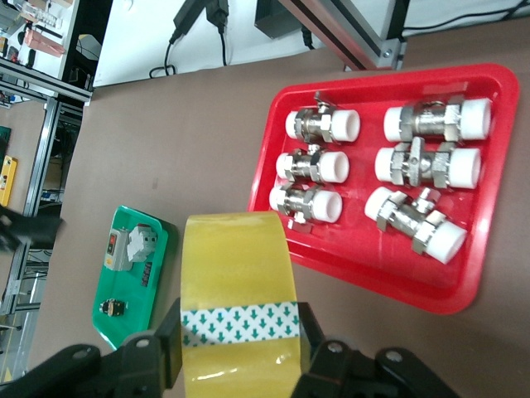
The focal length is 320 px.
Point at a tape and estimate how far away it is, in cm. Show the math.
Pixel: (238, 265)
Endpoints: (180, 305), (297, 305)
Apparent size = 297 - 180 = 117 px
True size ≈ 5.1 cm
Distance = focal length × true size / apparent size = 320 × 5.1 / 117 = 13.9 cm
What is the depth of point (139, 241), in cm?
73.1
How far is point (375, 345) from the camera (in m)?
0.388
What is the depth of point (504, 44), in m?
0.345
